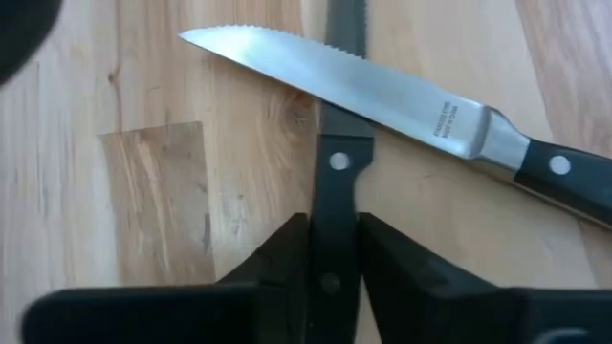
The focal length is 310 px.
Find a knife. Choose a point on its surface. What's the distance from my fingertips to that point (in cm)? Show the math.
Where the fingertips would meet: pixel (336, 228), depth ≈ 11.0 cm
Knife: pixel (453, 123), depth ≈ 9.6 cm
Ahead = object depth - fingertip depth = 9.6 - 11.0 = -1.4 cm
Right of the fingertips ≈ 3.5 cm
Down from the fingertips ≈ -3.5 cm
Total distance = sqrt(ahead^2 + right^2 + down^2) = sqrt((-1.4)^2 + 3.5^2 + (-3.5)^2) = 5.1 cm
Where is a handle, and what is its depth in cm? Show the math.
Pixel: (566, 173)
Opposite edges: (561, 205), (583, 152)
Span in pixels = sqrt((583 - 561)^2 + (205 - 152)^2) = 57 px
Physical span ≈ 1.8 cm
Depth = focal length * physical span / span in pixels = 310 * 1.8 / 57 = 9.8 cm
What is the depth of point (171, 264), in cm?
10.0
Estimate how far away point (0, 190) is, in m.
0.103
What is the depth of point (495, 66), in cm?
10.4
